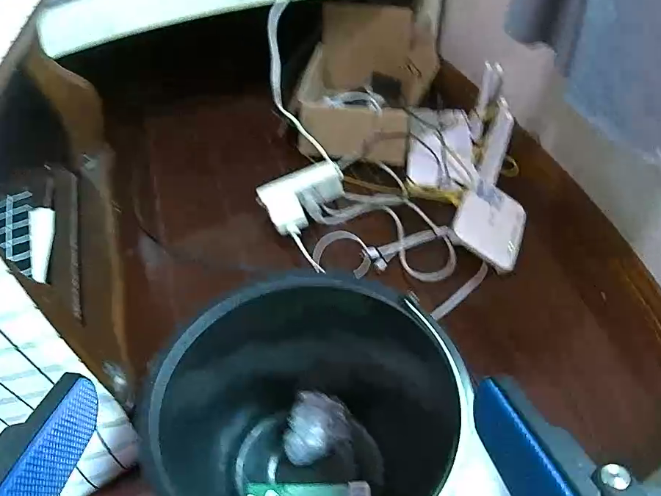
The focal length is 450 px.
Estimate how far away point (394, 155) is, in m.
0.784
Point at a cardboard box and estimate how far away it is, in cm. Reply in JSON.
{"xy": [352, 116], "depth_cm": 75.2}
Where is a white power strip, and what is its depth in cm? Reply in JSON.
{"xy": [300, 189], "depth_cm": 70.4}
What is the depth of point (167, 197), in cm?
80.3
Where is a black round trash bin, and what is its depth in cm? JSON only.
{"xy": [434, 358], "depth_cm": 33.0}
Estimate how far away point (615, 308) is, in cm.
57.6
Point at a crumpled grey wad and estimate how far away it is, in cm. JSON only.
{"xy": [313, 428], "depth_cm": 47.6}
